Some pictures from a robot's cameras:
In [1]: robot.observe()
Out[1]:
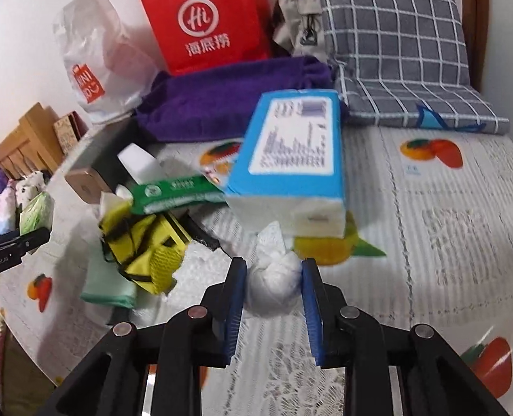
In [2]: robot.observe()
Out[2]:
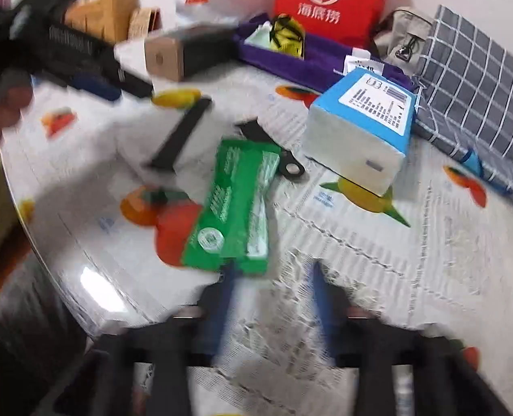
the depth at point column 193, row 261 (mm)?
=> 155
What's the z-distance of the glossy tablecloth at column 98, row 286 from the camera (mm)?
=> 138
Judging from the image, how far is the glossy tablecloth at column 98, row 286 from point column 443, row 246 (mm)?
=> 282
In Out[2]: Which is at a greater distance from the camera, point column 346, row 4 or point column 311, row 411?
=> point column 346, row 4
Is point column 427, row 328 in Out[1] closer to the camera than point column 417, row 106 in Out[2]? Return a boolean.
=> true
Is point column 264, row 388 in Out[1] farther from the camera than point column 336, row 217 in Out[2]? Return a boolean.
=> false
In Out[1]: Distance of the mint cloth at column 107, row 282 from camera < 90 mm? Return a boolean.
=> false
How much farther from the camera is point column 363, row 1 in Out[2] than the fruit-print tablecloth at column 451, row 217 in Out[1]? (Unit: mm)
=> 152
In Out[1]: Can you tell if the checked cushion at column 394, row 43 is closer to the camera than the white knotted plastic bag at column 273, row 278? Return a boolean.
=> false
